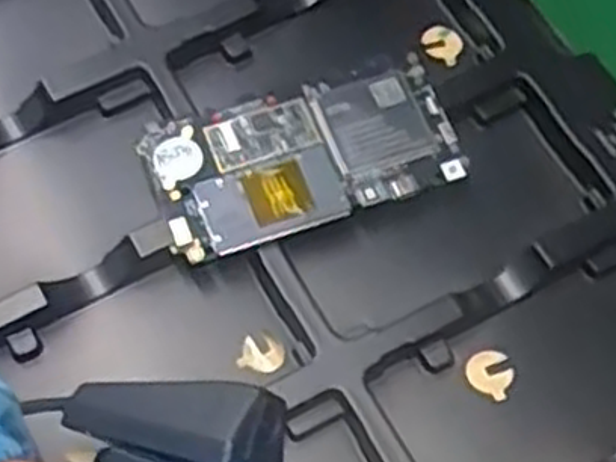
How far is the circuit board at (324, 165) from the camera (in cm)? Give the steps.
Edge pixels: (160, 204), (446, 112)
Physical size ~ 12.4 cm
Size in pixels = sqrt((446 - 160)**2 + (204 - 112)**2) = 300 px
Focal length ~ 1020 px
Depth = focal length * physical size / size in pixels = 1020 * 12.4 / 300 = 42.2 cm
